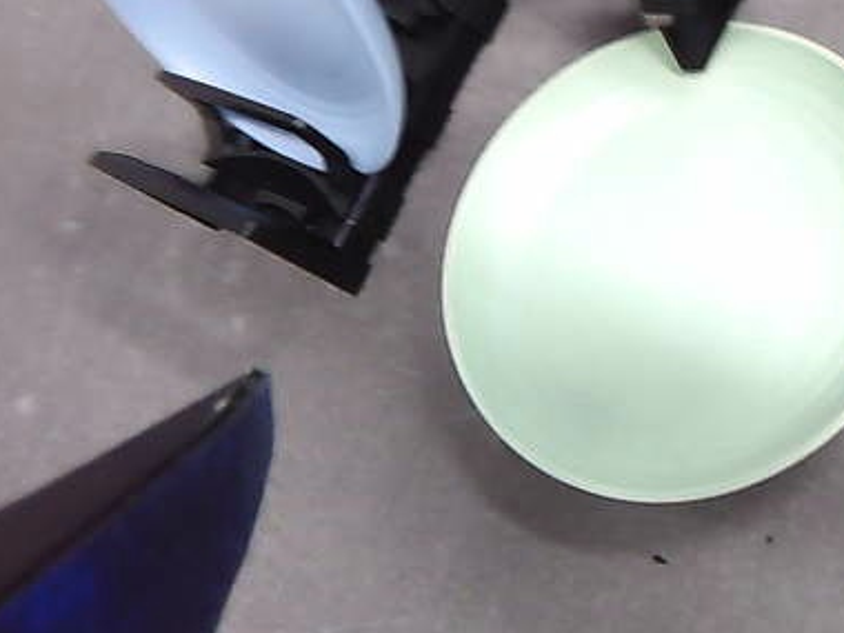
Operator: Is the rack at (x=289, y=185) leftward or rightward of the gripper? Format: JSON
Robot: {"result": "left"}
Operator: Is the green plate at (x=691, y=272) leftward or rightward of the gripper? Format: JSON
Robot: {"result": "right"}
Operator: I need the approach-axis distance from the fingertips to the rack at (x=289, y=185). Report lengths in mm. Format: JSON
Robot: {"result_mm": 355}
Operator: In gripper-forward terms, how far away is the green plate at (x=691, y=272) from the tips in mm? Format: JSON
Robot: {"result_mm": 263}
